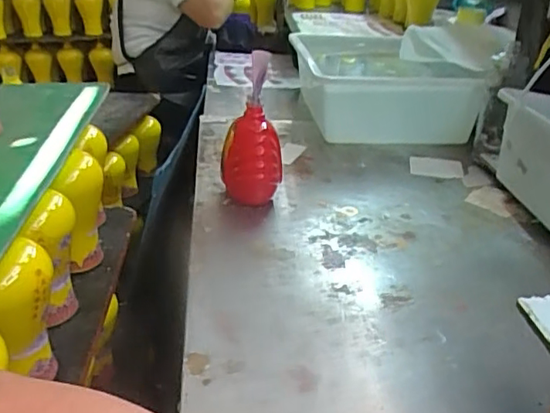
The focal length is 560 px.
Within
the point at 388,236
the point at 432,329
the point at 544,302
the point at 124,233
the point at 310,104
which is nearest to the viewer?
the point at 544,302

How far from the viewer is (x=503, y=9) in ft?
4.986

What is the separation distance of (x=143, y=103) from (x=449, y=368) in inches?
42.58

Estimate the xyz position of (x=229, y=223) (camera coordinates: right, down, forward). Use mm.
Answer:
(-68, 25, 851)

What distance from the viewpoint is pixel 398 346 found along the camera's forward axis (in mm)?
619

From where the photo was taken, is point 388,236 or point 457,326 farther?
point 388,236

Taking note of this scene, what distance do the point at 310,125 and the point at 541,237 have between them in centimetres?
55.7

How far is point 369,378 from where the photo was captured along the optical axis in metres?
0.576

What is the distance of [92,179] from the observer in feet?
2.579

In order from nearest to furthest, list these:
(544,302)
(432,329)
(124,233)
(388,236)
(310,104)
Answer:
(544,302), (432,329), (388,236), (124,233), (310,104)

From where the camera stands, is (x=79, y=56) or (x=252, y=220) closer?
(x=252, y=220)

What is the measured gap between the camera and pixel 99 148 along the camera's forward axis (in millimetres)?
892

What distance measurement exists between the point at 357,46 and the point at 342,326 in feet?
2.869

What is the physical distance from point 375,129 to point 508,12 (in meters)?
0.723

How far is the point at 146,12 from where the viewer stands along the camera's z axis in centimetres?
136.5

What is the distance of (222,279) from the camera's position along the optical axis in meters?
0.706

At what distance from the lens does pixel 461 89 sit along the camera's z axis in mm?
1043

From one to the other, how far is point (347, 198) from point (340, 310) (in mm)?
286

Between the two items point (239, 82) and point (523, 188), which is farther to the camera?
point (239, 82)

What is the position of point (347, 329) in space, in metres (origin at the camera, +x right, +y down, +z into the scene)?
(0.083, 0.139, 0.635)

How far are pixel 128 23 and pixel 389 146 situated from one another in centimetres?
73.5

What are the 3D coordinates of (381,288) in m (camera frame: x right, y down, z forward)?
(0.133, 0.103, 0.701)

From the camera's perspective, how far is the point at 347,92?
103.3 cm
